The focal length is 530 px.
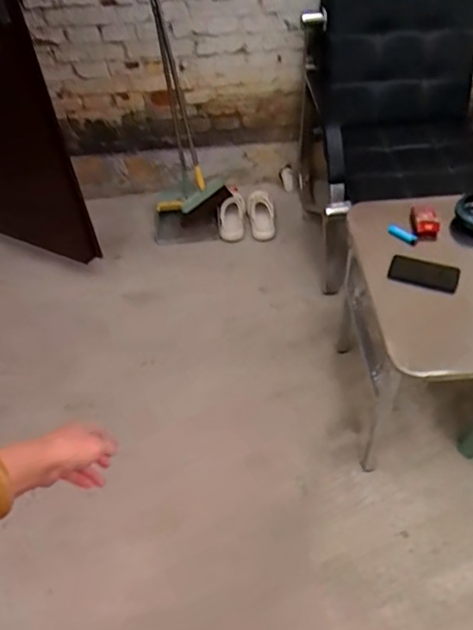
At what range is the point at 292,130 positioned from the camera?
197.1 centimetres

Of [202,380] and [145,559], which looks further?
[202,380]

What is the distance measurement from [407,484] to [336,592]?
33.4cm

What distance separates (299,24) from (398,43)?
0.326 metres

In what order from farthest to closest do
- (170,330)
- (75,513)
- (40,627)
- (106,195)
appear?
(106,195)
(170,330)
(75,513)
(40,627)

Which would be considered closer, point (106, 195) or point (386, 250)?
point (386, 250)

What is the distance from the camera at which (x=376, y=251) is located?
4.312ft

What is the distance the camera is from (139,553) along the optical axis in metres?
1.383

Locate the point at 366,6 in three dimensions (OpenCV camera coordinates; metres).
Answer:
(0.390, -0.925, 1.564)

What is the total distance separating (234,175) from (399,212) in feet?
3.290

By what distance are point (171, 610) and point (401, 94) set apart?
5.520 ft

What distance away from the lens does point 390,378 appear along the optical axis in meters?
1.185

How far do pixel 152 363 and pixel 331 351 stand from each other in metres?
0.585

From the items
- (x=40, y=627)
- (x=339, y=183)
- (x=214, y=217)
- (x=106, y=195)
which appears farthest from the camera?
(x=106, y=195)

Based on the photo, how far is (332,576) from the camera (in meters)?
1.279

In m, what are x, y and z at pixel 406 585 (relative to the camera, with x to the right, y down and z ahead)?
(0.406, 0.647, 1.262)

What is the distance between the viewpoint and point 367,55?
165.8 cm

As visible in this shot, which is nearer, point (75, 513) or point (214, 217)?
point (75, 513)

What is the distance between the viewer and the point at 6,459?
531mm

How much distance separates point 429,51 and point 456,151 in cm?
33.3

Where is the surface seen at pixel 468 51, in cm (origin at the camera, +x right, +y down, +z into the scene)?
(75.7, -86.3, 169.2)

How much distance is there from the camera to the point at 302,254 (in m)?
1.954

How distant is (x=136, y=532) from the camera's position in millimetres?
1413
